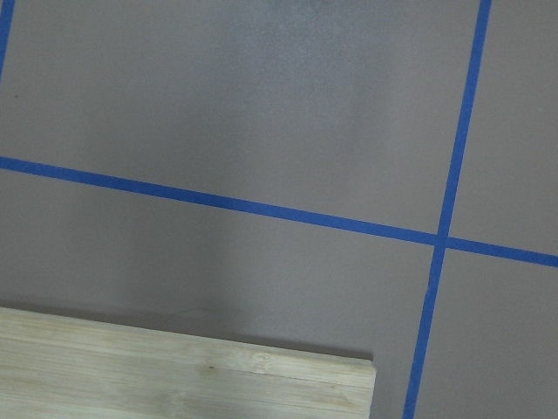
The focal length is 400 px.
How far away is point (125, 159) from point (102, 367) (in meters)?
0.174

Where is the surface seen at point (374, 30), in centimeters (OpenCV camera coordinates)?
(8.2, -15.5, 35.1)

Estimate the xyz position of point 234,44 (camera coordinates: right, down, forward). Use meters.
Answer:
(-0.039, -0.141, 0.346)

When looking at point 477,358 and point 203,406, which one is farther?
point 477,358

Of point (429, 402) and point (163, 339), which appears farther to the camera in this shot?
point (429, 402)

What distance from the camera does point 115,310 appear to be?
0.345 metres

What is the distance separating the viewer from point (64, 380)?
0.329 metres

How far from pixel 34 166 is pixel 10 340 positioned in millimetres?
144

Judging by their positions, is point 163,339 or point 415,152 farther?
point 415,152

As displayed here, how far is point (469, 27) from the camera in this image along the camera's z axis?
1.163ft

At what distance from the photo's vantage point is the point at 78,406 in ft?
1.082

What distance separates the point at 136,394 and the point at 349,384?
0.581ft

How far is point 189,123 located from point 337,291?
7.66 inches

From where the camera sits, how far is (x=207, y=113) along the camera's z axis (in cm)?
34.6

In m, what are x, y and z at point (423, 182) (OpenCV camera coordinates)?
(0.126, -0.022, 0.355)

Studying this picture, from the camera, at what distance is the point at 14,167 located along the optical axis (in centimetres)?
34.0

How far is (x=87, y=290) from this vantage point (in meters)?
0.344

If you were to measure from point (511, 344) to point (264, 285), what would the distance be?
0.229m

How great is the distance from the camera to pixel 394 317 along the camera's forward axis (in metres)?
0.357

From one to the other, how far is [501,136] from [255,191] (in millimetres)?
223

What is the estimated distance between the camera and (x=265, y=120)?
0.348 meters
